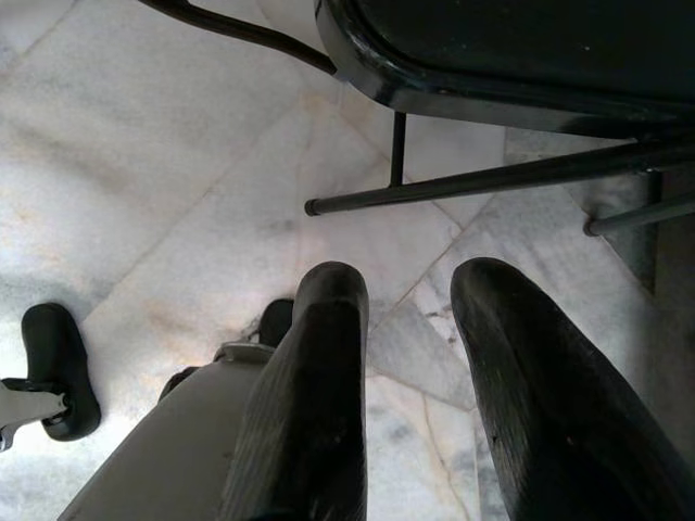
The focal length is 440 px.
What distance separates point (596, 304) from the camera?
2.283 ft

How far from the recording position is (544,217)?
2.256ft

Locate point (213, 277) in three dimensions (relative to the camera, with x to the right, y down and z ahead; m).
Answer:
(-0.199, 0.030, 0.642)

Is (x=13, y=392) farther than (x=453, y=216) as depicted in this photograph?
No

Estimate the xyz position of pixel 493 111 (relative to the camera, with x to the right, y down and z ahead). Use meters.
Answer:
(0.089, -0.090, 0.268)

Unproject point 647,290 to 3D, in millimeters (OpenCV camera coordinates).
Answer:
(486, 54, 703)

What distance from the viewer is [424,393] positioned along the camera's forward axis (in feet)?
2.197

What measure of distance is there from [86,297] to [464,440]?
0.605 meters

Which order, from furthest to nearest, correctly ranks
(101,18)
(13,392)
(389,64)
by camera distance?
(101,18) → (13,392) → (389,64)

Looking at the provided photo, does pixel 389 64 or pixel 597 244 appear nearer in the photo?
pixel 389 64

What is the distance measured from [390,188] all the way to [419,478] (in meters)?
0.456

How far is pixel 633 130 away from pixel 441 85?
0.144m

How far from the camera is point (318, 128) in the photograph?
0.646 meters

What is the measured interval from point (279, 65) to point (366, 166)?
0.197 metres

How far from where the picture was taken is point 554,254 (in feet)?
2.262

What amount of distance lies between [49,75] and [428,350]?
26.99 inches

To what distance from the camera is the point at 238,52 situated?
637mm

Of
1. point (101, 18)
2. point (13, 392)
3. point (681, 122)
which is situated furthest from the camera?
point (101, 18)

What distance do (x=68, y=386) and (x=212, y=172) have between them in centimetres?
36.1

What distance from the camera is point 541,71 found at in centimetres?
25.5

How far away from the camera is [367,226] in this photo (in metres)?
0.660

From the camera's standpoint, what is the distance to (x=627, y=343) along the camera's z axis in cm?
70.0
